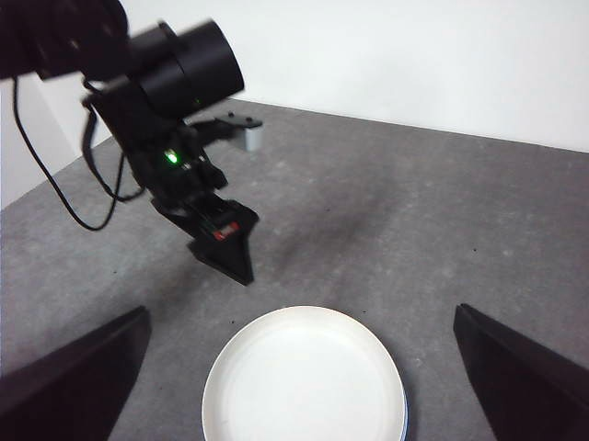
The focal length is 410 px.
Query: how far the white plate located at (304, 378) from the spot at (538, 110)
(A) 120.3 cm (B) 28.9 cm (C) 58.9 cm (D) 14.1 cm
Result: C
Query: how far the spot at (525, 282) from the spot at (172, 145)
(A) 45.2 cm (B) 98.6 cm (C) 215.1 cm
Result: A
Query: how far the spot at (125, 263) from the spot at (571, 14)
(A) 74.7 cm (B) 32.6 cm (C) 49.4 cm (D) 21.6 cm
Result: A
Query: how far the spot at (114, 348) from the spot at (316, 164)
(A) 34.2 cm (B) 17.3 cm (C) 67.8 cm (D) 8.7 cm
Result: C
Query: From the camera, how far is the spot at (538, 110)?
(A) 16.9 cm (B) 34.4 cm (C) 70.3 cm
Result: C
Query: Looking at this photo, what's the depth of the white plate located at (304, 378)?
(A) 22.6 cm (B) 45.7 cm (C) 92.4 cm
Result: B
